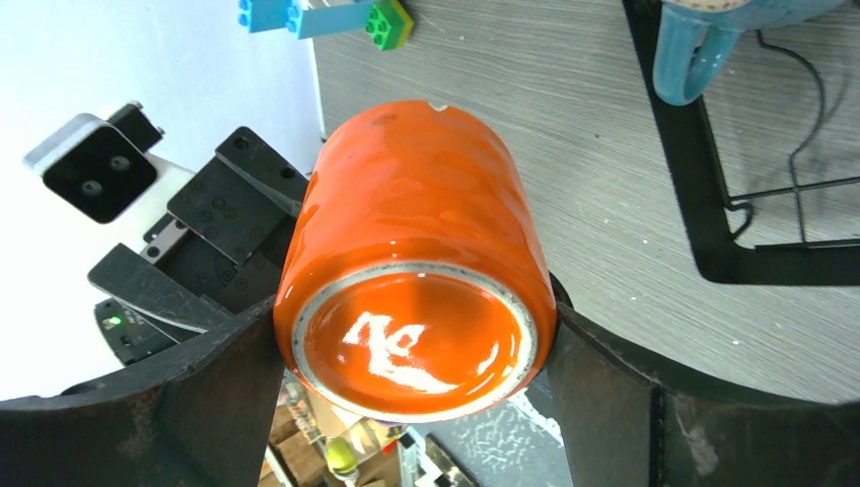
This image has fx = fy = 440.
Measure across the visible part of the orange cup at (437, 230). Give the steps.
Real size ≈ 9.8 cm
Edges: (388, 421), (467, 114)
Size in the image = √((467 - 388)² + (421 - 114)²) = 317 px
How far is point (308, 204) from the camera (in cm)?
12.9
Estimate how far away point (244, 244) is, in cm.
23.3
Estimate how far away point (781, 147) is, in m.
0.25
